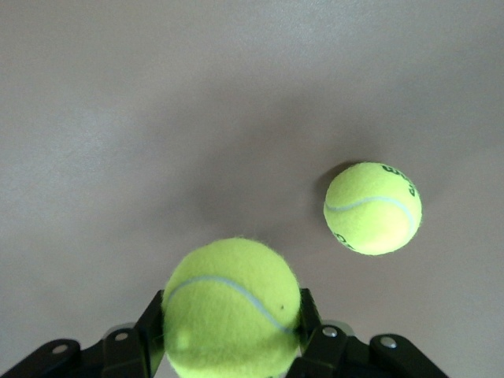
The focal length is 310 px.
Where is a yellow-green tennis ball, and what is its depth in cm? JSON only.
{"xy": [231, 295], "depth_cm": 12.2}
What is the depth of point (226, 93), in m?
0.23
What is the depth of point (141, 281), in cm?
31.8
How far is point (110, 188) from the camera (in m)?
0.28
